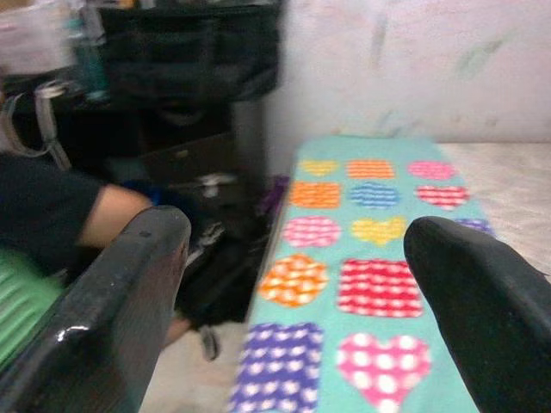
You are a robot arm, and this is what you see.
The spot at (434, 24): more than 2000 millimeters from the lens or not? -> no
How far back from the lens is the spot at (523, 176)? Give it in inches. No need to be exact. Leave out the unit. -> 38
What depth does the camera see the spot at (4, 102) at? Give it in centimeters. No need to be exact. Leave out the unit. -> 98
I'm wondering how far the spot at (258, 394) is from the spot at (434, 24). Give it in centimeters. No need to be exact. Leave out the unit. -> 114
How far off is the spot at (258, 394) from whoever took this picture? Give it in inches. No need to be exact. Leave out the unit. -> 17
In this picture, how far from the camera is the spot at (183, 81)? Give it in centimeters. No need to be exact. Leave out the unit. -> 88
